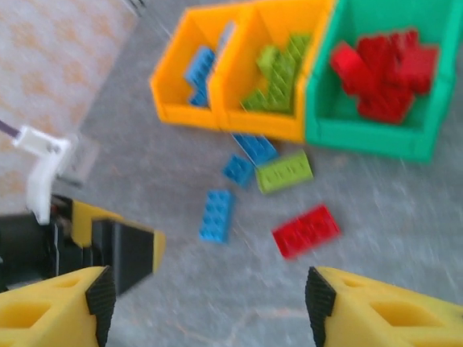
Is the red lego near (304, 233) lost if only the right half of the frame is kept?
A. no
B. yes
A.
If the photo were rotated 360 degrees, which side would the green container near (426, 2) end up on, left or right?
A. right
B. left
A.
